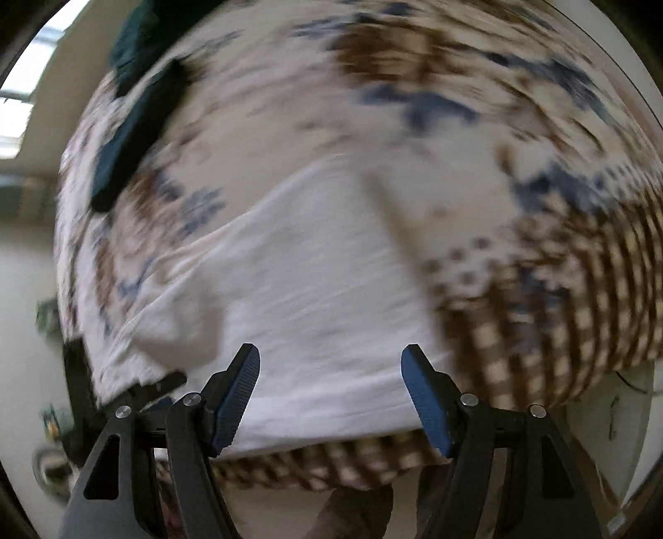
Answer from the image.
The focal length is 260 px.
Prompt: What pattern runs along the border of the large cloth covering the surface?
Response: It has a brown and cream checked pattern.

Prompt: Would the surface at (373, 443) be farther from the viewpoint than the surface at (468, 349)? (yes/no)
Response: Yes

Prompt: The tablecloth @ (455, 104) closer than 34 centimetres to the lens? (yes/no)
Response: Yes

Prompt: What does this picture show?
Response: Black grippers with blue pads are held near a white piece of fabric lying on a patterned cloth-covered surface, with dark green items at the far edge.

